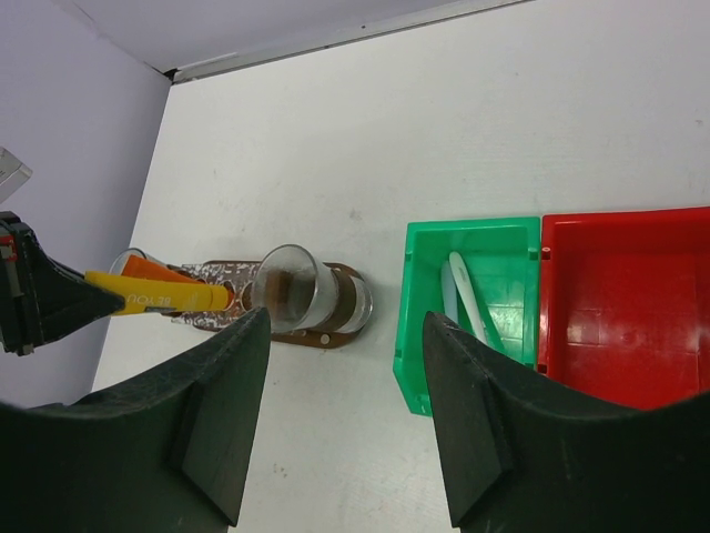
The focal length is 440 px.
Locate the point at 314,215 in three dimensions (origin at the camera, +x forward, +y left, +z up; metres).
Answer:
(0.587, 0.051, 0.065)

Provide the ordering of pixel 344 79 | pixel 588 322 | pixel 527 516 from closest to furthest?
1. pixel 527 516
2. pixel 588 322
3. pixel 344 79

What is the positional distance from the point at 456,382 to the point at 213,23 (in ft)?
2.563

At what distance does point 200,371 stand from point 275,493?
50.4cm

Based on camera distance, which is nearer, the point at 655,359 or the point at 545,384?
the point at 545,384

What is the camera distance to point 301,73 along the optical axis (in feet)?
2.186

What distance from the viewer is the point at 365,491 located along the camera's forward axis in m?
0.464

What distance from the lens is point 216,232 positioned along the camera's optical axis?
0.683 meters

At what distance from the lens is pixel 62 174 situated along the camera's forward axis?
0.759 meters

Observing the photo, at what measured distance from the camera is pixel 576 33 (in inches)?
17.99

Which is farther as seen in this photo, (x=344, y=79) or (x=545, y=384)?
(x=344, y=79)

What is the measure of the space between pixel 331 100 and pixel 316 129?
0.150 feet

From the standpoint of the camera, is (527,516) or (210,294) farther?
(210,294)

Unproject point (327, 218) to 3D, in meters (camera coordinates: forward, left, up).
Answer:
(0.575, 0.033, 0.061)

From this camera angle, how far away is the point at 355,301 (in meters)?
0.451

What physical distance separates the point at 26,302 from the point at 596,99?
54.2 cm

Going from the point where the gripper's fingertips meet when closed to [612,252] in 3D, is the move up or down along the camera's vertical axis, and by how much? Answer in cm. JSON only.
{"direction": "up", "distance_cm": 3.0}

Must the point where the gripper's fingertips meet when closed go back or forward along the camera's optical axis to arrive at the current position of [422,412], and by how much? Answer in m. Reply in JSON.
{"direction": "forward", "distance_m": 0.270}

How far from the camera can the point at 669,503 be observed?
40 mm

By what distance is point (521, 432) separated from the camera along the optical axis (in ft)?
0.208

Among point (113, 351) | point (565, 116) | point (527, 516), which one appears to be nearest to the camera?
point (527, 516)

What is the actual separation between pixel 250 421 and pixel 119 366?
73.1 cm

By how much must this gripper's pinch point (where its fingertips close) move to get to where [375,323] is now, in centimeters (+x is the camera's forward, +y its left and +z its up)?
(35.4, -2.9, -4.9)

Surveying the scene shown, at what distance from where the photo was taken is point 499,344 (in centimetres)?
42.4

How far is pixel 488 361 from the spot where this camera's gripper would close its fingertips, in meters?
0.063

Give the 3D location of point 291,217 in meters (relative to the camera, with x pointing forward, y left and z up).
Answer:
(0.608, 0.085, 0.066)

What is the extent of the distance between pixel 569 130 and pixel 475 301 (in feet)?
0.651
